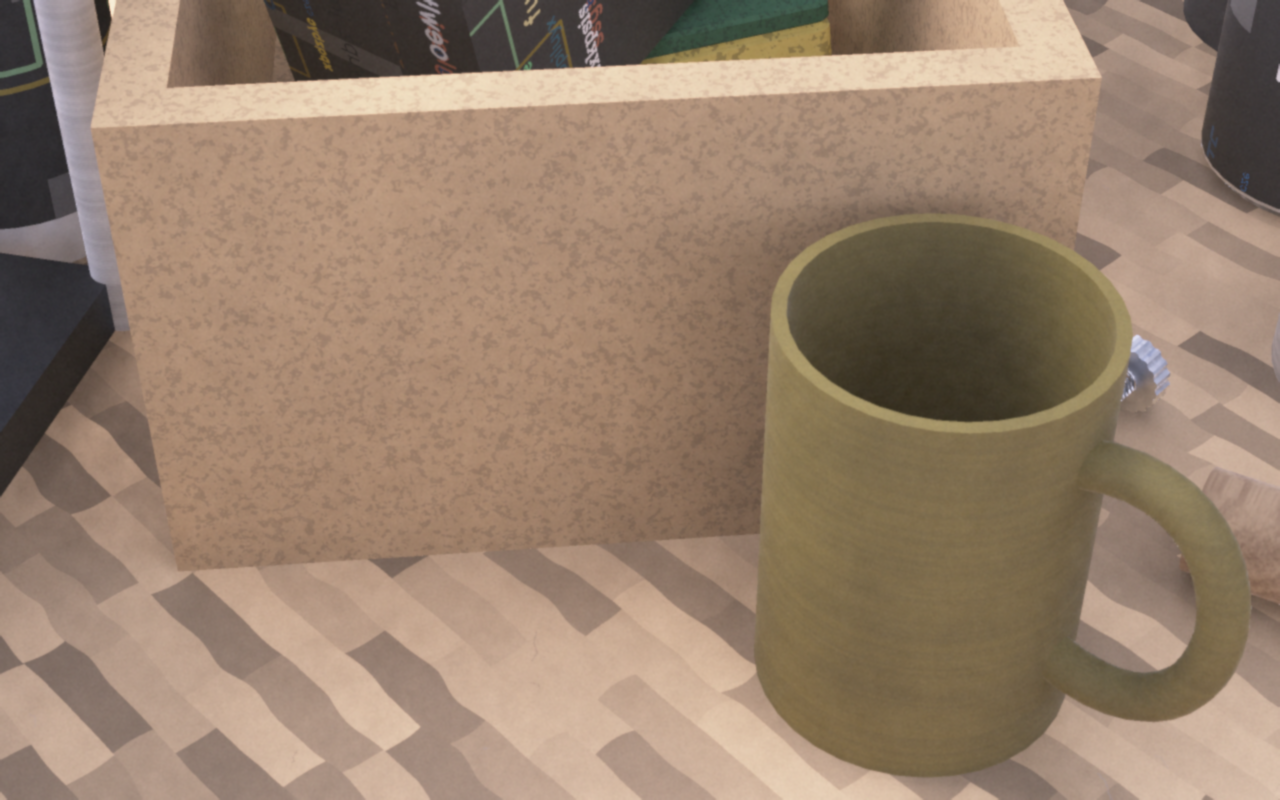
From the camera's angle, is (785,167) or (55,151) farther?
(55,151)

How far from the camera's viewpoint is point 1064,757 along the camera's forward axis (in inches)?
17.37

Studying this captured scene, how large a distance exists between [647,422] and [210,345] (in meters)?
0.097

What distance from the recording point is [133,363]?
54.3cm

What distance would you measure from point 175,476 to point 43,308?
95 mm

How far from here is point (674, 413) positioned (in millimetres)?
468

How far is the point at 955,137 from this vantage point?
16.83 inches

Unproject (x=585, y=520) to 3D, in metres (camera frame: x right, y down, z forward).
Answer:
(-0.013, 0.028, 0.486)

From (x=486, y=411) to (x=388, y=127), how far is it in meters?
0.076

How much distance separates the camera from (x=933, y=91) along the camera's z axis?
1.378 ft

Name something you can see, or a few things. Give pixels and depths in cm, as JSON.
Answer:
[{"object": "mug", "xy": [959, 521], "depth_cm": 39.0}]

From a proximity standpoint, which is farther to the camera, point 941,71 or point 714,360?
point 714,360

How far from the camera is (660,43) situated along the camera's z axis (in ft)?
1.757

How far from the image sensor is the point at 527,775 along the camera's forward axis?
1.436ft

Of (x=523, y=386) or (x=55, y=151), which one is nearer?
(x=523, y=386)

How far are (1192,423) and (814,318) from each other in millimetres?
141

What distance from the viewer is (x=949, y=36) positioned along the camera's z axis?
49.3 centimetres

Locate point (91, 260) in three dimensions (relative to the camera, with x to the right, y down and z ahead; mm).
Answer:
(-141, -36, 541)
